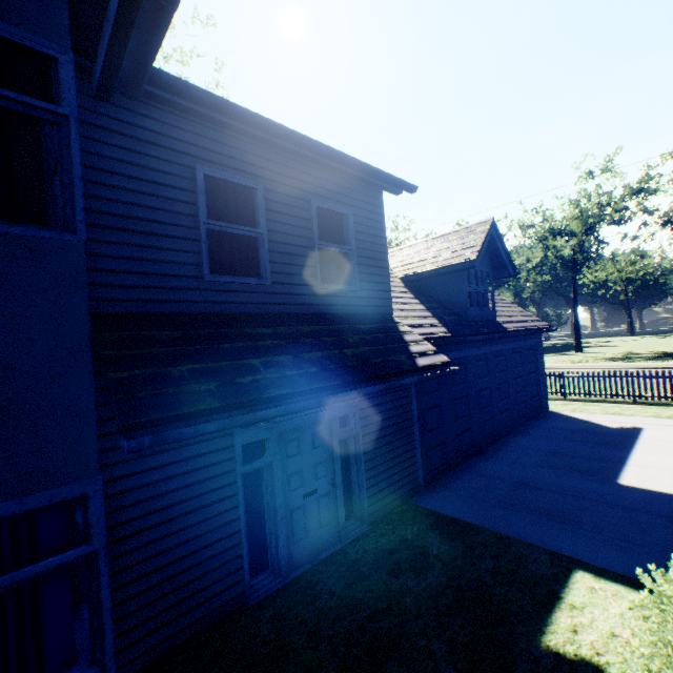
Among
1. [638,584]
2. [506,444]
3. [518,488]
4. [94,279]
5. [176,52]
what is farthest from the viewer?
[176,52]

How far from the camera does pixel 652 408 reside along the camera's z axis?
12922 millimetres

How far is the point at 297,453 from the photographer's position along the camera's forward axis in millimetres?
5430

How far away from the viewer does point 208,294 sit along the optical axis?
15.1ft

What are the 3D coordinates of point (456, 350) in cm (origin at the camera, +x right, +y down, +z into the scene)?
(328, 39, 916)

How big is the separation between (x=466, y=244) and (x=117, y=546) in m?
10.5

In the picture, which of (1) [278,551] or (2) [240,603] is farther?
(1) [278,551]

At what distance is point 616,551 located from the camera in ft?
16.6

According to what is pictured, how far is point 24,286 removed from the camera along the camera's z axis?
8.19 feet

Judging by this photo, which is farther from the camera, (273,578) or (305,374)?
(273,578)

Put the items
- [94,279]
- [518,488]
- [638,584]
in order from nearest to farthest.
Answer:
[94,279]
[638,584]
[518,488]

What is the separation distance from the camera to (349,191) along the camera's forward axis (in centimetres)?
670

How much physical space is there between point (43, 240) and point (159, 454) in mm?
2612

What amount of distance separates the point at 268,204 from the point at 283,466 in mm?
4139

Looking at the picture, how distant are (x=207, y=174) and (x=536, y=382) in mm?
13783

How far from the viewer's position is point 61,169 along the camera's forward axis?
9.15ft

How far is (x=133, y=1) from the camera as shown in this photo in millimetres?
2859

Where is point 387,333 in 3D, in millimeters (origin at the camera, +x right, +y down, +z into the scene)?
(966, -50, 6375)

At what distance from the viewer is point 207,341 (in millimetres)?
4105

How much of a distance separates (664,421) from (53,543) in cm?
1576

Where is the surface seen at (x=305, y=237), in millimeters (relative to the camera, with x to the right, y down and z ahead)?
(-538, -1725, 5840)

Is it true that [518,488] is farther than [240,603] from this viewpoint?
Yes

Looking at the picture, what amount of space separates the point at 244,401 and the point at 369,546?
3.97 meters
